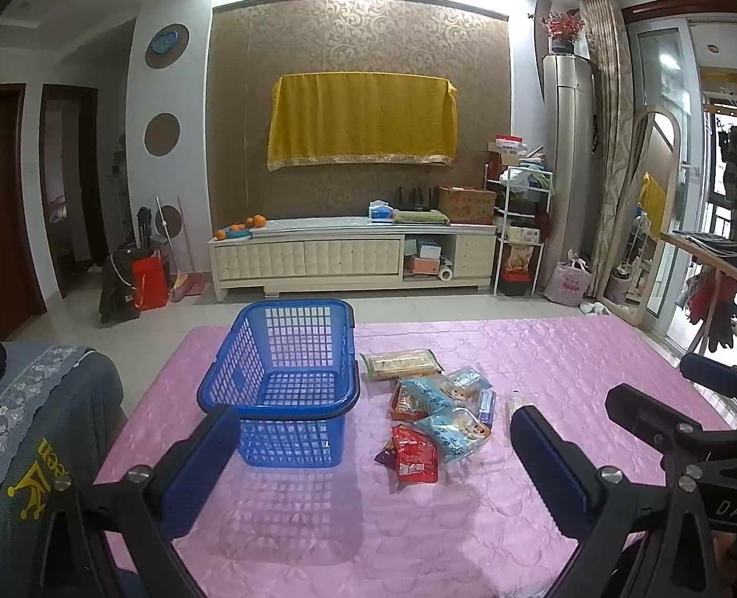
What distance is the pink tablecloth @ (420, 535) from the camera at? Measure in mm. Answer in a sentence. The distance between the camera and the pink tablecloth @ (420, 535) comes out to 264 mm.
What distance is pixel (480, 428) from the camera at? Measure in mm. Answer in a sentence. The distance between the camera and pixel (480, 428) comes out to 371 mm.
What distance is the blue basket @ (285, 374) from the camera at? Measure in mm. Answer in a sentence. The distance between the camera and the blue basket @ (285, 374) comes out to 529 mm.
